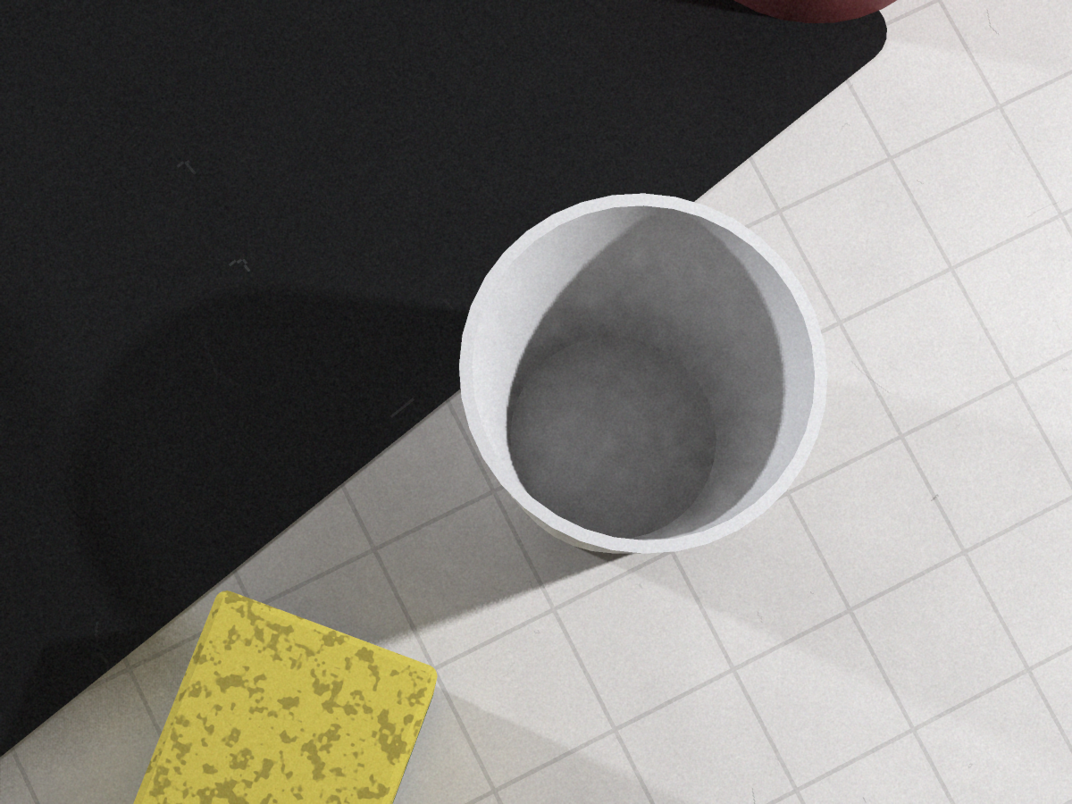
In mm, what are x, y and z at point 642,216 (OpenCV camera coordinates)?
(25, -44, 576)

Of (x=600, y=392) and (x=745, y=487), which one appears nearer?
(x=745, y=487)

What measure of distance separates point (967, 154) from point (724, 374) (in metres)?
0.100

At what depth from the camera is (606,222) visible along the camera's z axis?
0.577m

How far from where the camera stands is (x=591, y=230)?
579 millimetres

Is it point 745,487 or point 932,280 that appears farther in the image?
point 932,280

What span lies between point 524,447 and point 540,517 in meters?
0.081

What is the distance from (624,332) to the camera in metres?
0.637

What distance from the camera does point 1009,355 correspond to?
0.650m

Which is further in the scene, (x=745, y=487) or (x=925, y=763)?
(x=925, y=763)

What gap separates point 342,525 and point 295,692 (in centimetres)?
6.2

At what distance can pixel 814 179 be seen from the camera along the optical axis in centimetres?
65.8

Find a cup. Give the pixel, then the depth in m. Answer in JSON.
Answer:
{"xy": [642, 374], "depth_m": 0.638}

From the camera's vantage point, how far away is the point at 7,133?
64.6 cm

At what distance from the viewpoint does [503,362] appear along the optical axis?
0.603 m

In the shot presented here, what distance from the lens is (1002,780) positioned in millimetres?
625

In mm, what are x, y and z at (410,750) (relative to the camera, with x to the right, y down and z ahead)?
(-30, 83, 583)

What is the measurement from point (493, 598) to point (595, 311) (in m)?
0.078
